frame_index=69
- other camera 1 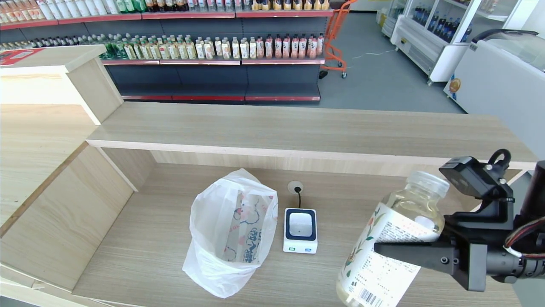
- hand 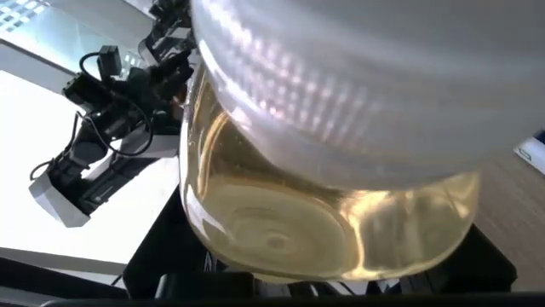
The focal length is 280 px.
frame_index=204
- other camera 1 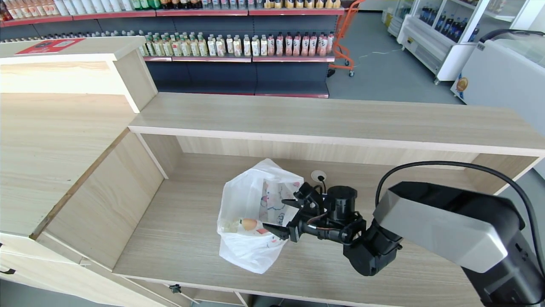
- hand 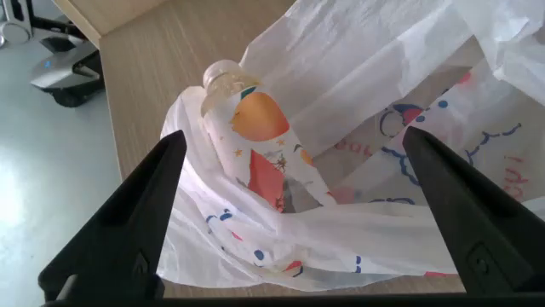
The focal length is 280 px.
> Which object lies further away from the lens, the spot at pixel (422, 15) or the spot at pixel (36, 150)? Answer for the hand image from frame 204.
The spot at pixel (36, 150)
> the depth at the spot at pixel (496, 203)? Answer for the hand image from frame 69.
Approximately 362 mm
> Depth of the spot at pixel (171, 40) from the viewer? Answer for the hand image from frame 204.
Approximately 378 mm
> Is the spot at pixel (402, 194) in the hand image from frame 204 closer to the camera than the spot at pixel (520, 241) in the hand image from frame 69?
Yes
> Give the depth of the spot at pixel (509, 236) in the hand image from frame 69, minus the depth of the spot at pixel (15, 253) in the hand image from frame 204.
-826 mm
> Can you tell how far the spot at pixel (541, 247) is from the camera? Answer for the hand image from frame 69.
Approximately 312 mm
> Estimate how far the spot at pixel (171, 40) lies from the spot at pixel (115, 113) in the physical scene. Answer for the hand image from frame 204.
Approximately 128 mm
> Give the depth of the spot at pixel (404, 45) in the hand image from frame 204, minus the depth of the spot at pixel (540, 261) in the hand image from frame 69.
-85 mm
